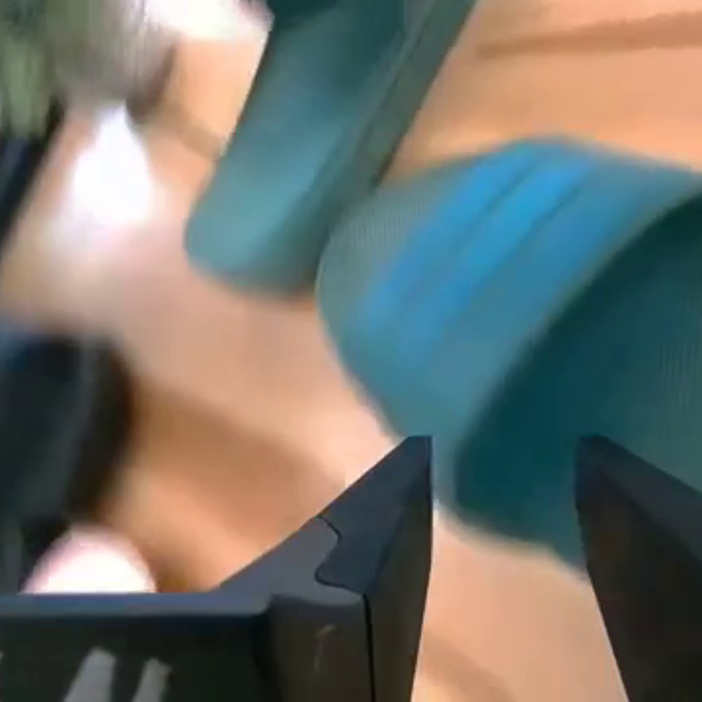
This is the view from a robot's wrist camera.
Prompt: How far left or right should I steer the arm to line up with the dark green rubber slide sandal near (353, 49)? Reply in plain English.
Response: Probably 5.3 centimeters to the left.

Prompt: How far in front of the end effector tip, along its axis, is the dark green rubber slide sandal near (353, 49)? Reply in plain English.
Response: The dark green rubber slide sandal near (353, 49) is 21.8 centimeters ahead.

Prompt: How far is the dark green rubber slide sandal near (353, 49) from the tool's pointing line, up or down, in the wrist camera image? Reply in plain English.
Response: Roughly 8.4 centimeters up.

